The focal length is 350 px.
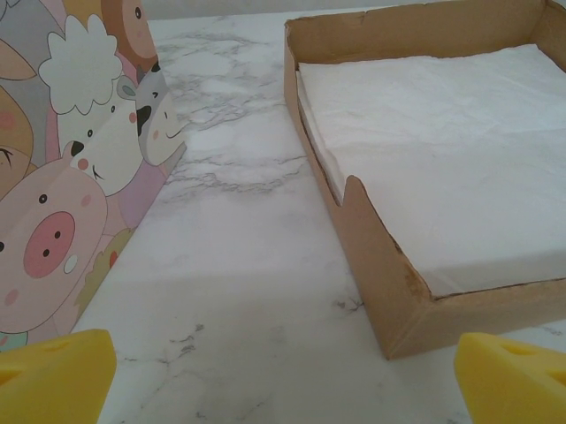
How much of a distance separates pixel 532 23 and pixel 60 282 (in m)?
0.359

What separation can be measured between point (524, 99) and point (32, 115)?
28.1 centimetres

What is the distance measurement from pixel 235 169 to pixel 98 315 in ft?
0.370

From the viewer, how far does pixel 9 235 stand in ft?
0.385

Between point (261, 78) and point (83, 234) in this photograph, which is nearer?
point (83, 234)

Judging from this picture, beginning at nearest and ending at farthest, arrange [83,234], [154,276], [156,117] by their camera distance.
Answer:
[83,234] → [154,276] → [156,117]

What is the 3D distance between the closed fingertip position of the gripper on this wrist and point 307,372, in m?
0.061

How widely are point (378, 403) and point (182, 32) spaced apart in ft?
1.187

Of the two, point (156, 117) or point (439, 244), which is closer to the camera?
point (439, 244)

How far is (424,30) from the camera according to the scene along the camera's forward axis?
0.845 ft

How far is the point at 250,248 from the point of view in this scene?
185mm

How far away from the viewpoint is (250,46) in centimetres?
32.8

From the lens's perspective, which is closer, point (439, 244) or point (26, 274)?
point (26, 274)

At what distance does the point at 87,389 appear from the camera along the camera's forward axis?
0.274 feet

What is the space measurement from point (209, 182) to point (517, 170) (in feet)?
0.586

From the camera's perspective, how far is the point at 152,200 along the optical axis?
0.207 meters

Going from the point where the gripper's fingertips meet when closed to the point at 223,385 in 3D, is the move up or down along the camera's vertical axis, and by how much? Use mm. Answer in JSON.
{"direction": "down", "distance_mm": 34}

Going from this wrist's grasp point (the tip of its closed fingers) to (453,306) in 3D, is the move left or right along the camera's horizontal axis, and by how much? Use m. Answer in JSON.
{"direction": "right", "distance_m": 0.053}

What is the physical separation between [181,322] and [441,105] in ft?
0.689

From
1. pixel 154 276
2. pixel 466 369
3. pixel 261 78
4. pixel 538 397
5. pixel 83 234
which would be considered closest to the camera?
pixel 538 397

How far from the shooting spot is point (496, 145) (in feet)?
0.676

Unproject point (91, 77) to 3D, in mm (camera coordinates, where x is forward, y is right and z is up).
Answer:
(142, -79, 57)

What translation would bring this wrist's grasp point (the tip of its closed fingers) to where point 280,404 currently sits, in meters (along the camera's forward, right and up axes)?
(0.045, -0.001, -0.040)

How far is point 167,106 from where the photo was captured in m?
0.206

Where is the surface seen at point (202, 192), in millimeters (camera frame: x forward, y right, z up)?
(211, -49, 14)

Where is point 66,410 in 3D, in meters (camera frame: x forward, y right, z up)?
(0.076, -0.048, -0.043)

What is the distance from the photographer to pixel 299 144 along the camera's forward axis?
0.781ft
